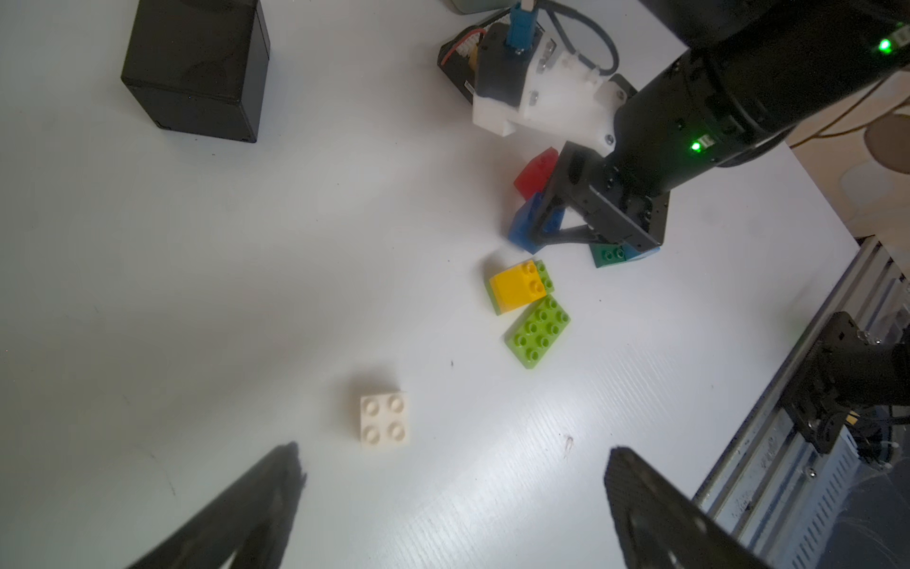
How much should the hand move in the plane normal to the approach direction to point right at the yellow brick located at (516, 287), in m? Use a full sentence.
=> It's 0.05 m right and 0.04 m down in the gripper's frame.
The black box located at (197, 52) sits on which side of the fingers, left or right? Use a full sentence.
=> Relative to my fingers, the black box located at (197, 52) is on my left.
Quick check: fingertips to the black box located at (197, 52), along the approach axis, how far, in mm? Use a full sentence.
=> Projected onto the approach axis, the distance from the fingertips to the black box located at (197, 52) comes to 203 mm.
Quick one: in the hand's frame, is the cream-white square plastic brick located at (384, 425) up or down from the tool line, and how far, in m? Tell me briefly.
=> It's 0.08 m down in the gripper's frame.
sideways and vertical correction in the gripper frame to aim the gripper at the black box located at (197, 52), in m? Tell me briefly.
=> Move the gripper 0.18 m left and 0.12 m up.
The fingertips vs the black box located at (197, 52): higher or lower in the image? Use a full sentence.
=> The fingertips are lower in the image.
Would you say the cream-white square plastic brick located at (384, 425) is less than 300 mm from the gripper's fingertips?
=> yes
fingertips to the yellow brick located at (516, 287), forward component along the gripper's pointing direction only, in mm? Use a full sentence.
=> The axial distance from the jaws to the yellow brick located at (516, 287) is 174 mm.
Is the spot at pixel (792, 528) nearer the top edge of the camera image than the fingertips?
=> No.
